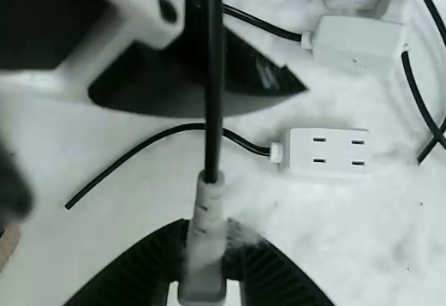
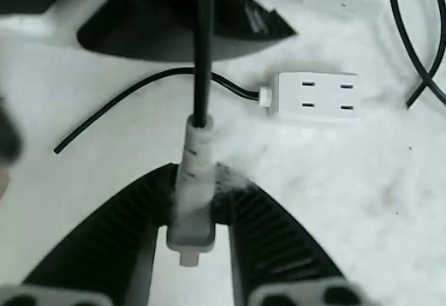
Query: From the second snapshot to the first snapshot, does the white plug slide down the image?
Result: yes
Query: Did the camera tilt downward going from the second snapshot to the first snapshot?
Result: no
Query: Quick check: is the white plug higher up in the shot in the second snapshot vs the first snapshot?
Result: yes
